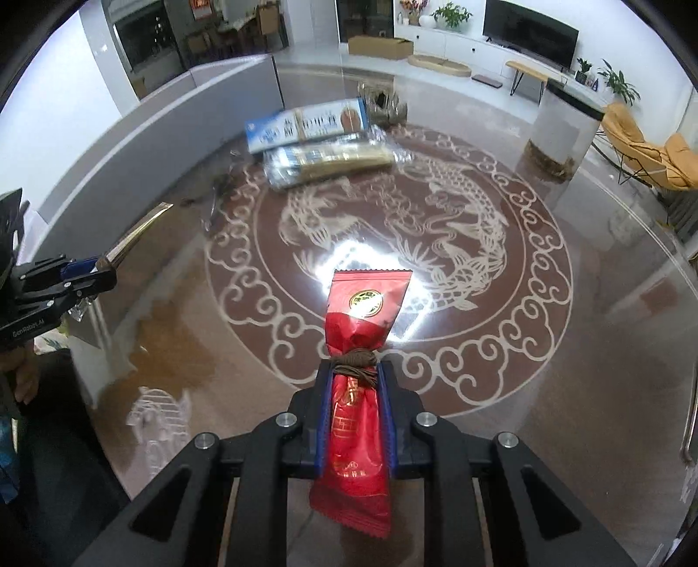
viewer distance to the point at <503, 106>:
1507 mm
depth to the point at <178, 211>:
260 mm
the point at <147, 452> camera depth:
143 mm
